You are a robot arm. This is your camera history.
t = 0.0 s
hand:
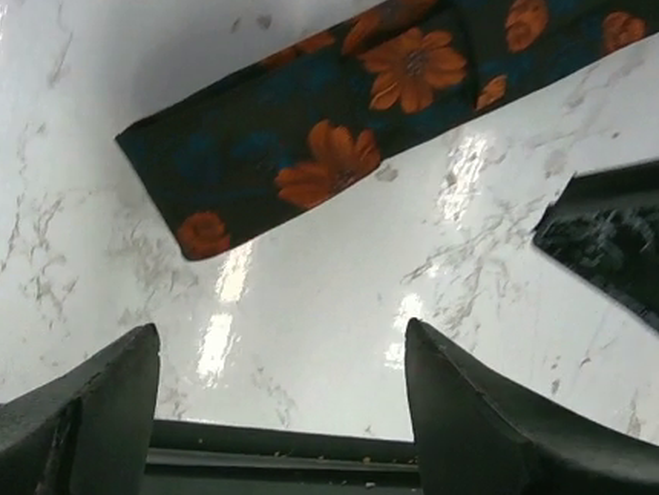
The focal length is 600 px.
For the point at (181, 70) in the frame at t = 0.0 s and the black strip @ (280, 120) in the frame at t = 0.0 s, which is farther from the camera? The point at (181, 70) in the frame at t = 0.0 s.
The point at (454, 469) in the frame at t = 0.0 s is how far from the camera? Approximately 108 millimetres.
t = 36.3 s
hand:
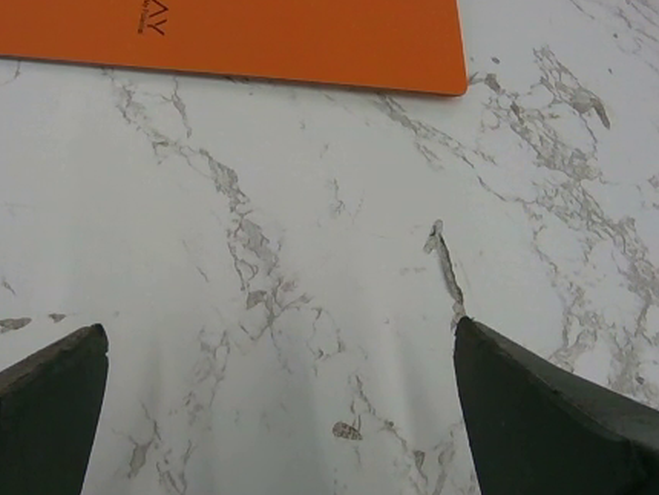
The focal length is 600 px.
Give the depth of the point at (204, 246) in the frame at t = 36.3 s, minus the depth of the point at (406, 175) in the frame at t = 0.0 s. -40 millimetres.
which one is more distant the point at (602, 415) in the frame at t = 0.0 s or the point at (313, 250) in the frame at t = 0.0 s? The point at (602, 415) in the frame at t = 0.0 s.
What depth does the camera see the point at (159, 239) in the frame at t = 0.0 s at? Approximately 250 millimetres.
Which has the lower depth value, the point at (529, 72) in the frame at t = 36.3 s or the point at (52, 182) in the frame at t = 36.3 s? The point at (52, 182) in the frame at t = 36.3 s.
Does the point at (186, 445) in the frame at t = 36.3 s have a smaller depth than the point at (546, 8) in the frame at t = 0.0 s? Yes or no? Yes.
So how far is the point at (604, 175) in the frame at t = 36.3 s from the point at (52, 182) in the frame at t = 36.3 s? Approximately 256 millimetres.
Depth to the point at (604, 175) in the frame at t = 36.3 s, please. Approximately 301 millimetres.
